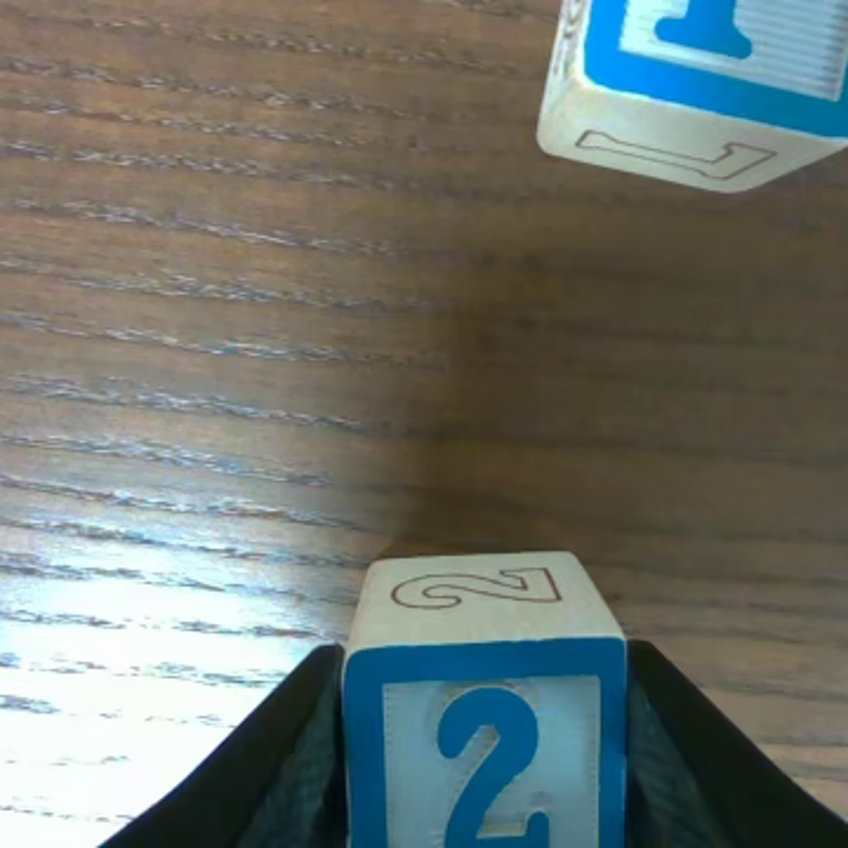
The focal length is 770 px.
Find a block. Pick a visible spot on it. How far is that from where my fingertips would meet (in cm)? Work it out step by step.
Where the fingertips would meet: pixel (474, 701), depth: about 9.5 cm
Block: pixel (486, 672), depth: about 7.9 cm
Ahead = object depth - fingertip depth = 7.9 - 9.5 = -1.6 cm
Right of the fingertips: about 0.1 cm
Down from the fingertips: about -0.9 cm
Distance = sqrt(ahead^2 + right^2 + down^2) = sqrt((-1.6)^2 + 0.1^2 + (-0.9)^2) = 1.8 cm
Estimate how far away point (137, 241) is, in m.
0.102
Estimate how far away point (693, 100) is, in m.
0.076
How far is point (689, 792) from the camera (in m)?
0.064
